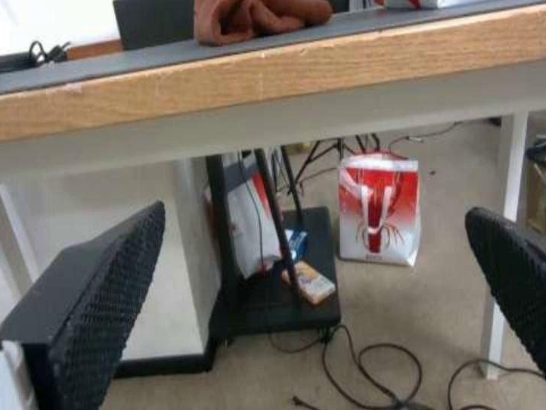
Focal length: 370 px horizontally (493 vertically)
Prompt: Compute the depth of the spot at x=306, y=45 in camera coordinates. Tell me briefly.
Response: I'd say 25.2 cm.

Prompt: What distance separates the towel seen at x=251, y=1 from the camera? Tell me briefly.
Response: It's 33.7 cm away.

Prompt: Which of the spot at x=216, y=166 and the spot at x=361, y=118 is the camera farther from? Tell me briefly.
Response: The spot at x=216, y=166 sits farther back.

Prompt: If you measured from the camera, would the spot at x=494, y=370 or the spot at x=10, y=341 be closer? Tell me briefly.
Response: The spot at x=10, y=341, by the look of it.

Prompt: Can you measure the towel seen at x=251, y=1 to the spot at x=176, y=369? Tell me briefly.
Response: 96.9 cm

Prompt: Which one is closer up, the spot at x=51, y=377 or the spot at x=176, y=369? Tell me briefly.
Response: Looks like the spot at x=51, y=377.

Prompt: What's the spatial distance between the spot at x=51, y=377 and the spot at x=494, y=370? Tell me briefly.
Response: My estimate is 113.8 cm.

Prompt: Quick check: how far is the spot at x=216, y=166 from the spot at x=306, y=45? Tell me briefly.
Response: Best guess: 83.5 cm.

